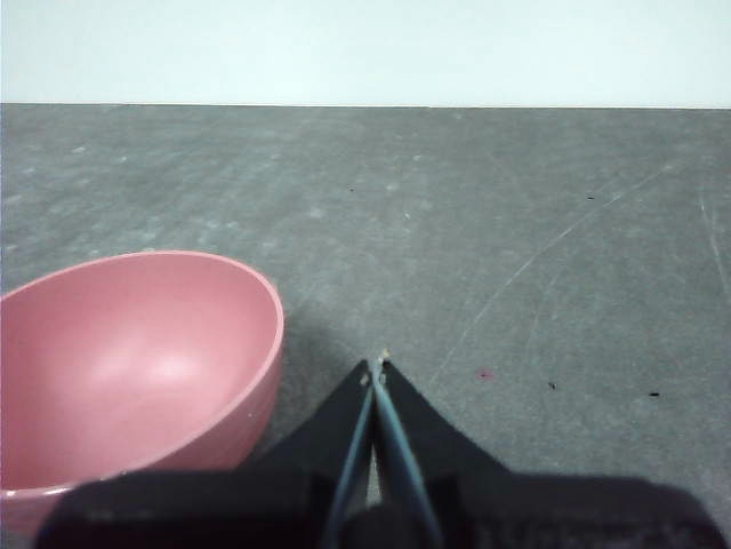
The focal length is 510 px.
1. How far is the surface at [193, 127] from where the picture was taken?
About 69.9 cm
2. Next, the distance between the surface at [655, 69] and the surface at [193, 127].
About 61.5 cm
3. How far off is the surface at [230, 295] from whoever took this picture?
About 27.2 cm
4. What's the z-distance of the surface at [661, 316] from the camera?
About 33.0 cm
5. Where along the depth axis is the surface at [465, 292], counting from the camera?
About 36.2 cm
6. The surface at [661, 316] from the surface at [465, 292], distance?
About 12.4 cm
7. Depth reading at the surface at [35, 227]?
About 47.1 cm
